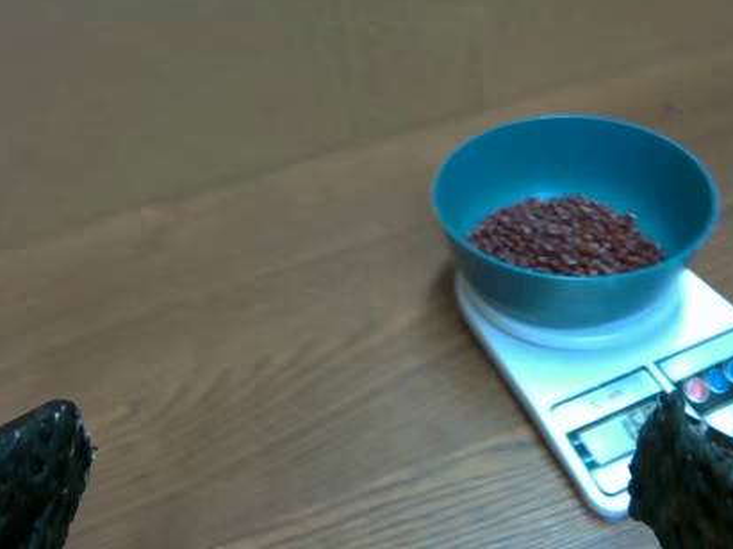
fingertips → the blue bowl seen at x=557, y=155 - 373 millimeters
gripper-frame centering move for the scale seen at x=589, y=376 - 130 millimeters right; 157 millimeters down
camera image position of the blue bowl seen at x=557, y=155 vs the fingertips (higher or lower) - higher
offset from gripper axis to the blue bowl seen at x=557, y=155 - 138 millimeters right; 67 millimeters down
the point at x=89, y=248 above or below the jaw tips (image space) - above
